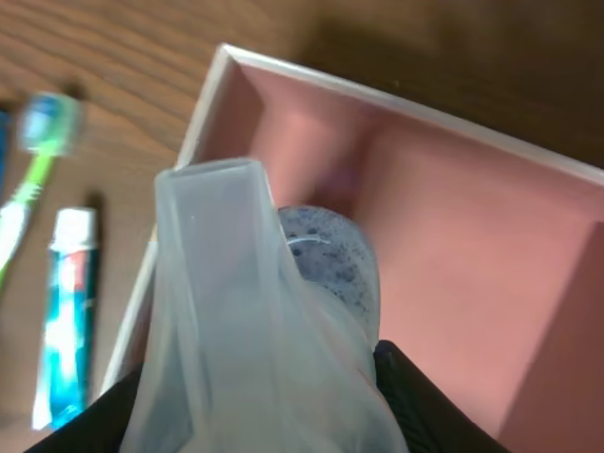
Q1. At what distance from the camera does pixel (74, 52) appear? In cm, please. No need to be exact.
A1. 24 centimeters

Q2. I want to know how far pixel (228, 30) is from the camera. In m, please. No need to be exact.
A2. 0.23 meters

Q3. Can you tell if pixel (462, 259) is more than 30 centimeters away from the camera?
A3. no

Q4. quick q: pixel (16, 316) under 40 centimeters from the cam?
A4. yes

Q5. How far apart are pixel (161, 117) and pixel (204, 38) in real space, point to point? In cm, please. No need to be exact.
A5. 5 centimeters

